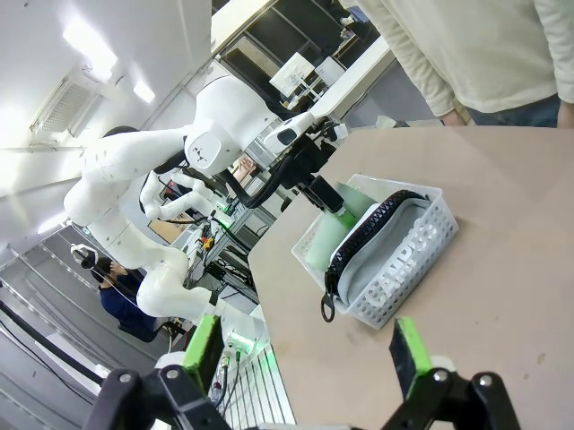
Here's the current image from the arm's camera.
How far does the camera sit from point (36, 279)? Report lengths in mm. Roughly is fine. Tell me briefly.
Depth: 2843 millimeters.
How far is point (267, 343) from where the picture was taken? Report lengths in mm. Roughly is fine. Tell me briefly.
About 905 millimeters.
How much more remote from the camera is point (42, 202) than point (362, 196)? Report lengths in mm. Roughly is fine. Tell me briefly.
It's 2609 millimeters farther away.
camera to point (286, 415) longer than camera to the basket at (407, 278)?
yes
